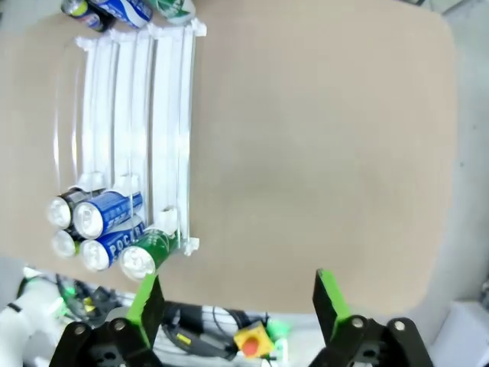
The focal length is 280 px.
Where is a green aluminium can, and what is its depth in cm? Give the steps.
Location: (141, 259)
Edge pixels: (138, 239), (161, 264)
Span in the image = sqrt((161 - 138)^2 + (264 - 239)^2) = 34 px
Actual span: about 4.5 cm
Depth = focal length * actual span / span in the image = 280 * 4.5 / 34 = 37.1 cm
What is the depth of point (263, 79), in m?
0.416
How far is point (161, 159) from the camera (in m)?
0.447
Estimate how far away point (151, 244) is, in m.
0.359
